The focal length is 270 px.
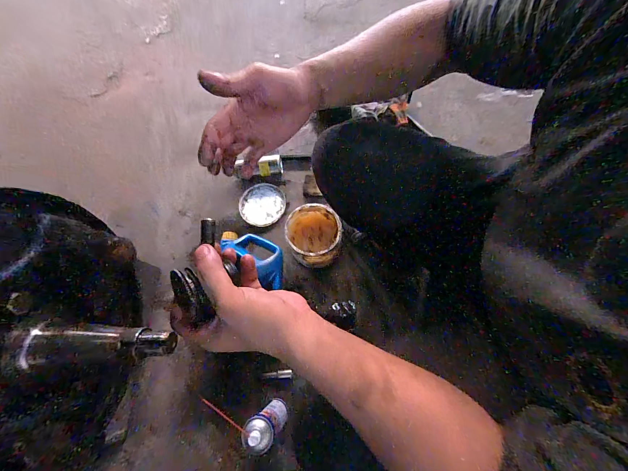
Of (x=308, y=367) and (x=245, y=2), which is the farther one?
(x=245, y=2)

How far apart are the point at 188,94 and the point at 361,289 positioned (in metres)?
1.264

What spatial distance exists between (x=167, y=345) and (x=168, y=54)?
1.524 m

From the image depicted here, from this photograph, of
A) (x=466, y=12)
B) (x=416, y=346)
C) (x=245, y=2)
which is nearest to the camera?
(x=466, y=12)

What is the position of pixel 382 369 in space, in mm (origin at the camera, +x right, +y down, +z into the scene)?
(62, 122, 251)

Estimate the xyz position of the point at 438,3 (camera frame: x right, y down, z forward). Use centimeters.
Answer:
(15.1, -28.1, 33.2)

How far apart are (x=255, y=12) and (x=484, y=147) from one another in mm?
1348

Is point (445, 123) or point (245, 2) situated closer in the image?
point (445, 123)

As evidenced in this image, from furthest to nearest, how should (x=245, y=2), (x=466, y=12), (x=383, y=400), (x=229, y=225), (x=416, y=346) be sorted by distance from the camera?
1. (x=245, y=2)
2. (x=229, y=225)
3. (x=416, y=346)
4. (x=466, y=12)
5. (x=383, y=400)

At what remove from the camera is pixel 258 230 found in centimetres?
88.5

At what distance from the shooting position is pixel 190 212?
92.0 cm

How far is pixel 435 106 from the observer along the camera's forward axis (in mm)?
949

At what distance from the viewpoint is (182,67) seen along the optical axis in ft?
4.374

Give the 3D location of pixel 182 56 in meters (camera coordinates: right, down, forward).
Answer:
(-0.661, -0.902, 1.382)

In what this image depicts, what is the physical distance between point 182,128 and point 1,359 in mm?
1216

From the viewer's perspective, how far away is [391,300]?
765 mm

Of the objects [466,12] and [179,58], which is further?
[179,58]

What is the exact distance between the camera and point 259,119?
1.093 feet

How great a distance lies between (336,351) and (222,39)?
178.9 cm

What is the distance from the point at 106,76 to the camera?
1.199 meters

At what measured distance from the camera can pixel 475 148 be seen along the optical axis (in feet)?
3.258

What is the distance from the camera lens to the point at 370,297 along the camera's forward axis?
2.560 feet

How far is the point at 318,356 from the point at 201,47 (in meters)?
1.741
